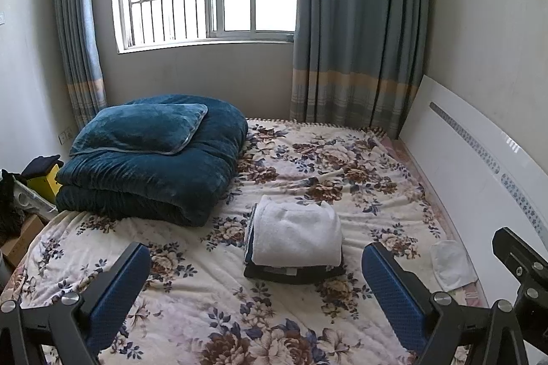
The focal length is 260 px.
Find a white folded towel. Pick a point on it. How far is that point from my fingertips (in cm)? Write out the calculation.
Where the fingertips would meet: pixel (255, 233), depth ≈ 13.1 cm
White folded towel: pixel (297, 234), depth ≈ 66.8 cm
Ahead = object depth - fingertip depth = 66.8 - 13.1 = 53.7 cm
Right of the fingertips ≈ 11.0 cm
Down from the fingertips ≈ 14.7 cm
Total distance = sqrt(ahead^2 + right^2 + down^2) = sqrt(53.7^2 + 11.0^2 + 14.7^2) = 56.8 cm
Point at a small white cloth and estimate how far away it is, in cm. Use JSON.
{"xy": [455, 263], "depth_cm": 68.7}
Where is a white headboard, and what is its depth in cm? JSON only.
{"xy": [463, 177], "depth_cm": 92.7}
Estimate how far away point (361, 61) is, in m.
1.461
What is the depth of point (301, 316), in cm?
60.4
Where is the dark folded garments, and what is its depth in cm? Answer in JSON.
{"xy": [293, 272], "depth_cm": 66.9}
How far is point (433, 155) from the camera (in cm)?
121.4
